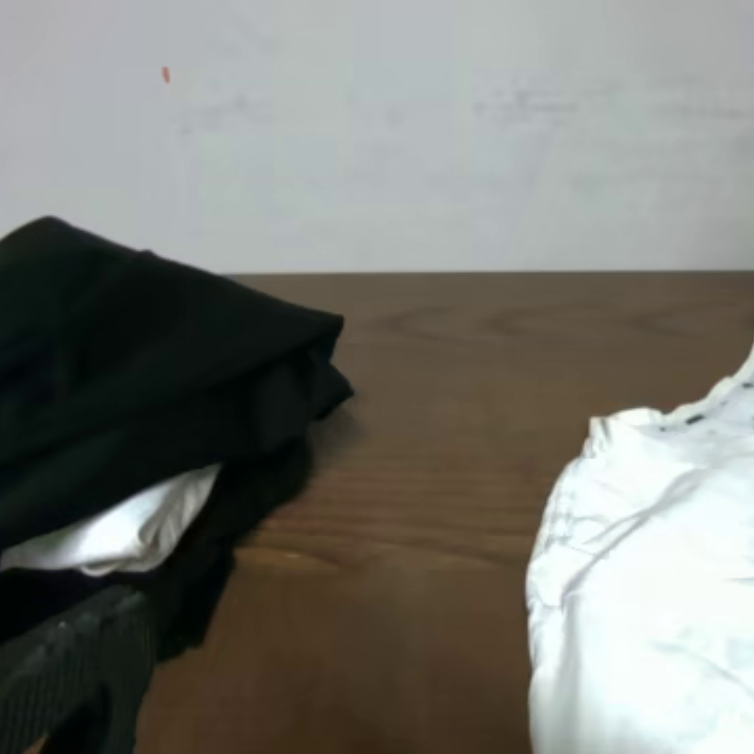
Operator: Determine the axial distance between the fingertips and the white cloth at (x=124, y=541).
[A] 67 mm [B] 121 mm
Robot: B
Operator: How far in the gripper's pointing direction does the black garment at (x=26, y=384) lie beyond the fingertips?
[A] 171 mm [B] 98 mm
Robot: A
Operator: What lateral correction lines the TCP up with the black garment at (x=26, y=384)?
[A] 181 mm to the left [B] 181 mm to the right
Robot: A
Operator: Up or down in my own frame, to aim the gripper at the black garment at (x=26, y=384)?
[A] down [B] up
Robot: A
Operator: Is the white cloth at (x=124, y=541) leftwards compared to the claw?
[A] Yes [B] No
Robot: A
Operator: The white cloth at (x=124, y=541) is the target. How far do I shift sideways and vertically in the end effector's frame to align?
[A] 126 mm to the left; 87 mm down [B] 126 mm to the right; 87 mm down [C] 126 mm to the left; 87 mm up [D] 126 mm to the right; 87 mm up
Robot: A
